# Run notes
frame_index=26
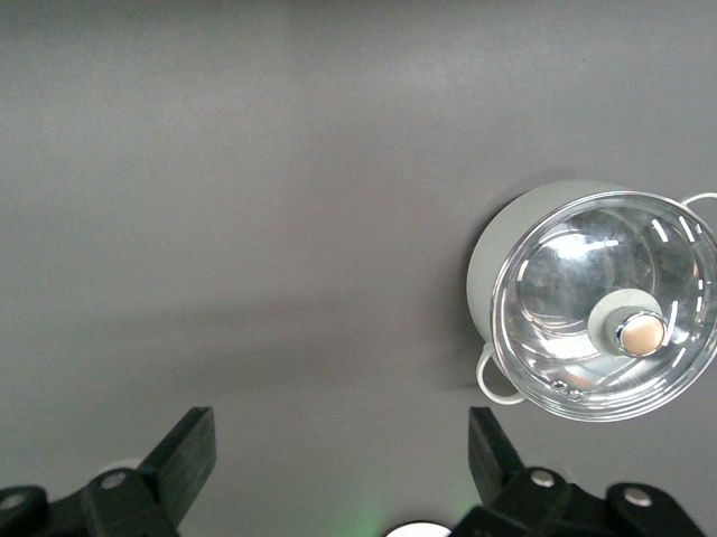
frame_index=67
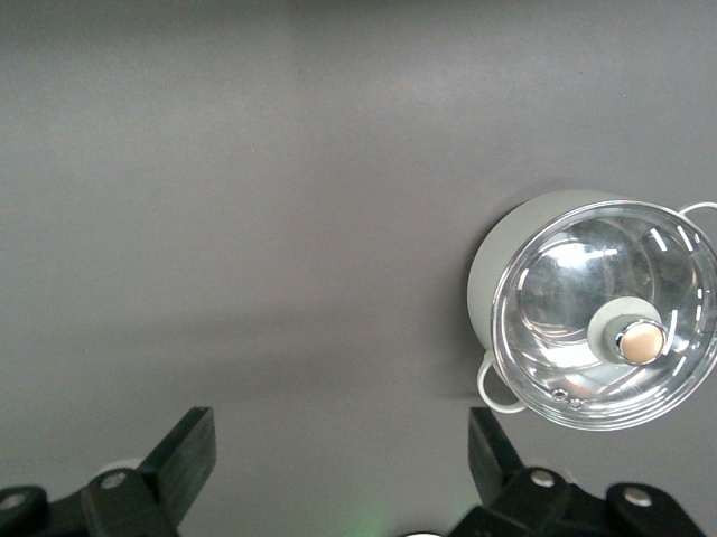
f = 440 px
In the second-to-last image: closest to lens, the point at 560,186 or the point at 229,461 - The point at 560,186
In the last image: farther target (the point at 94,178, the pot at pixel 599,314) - The point at 94,178
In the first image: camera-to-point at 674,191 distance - 0.53 metres
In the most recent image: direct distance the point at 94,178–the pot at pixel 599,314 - 0.60 metres
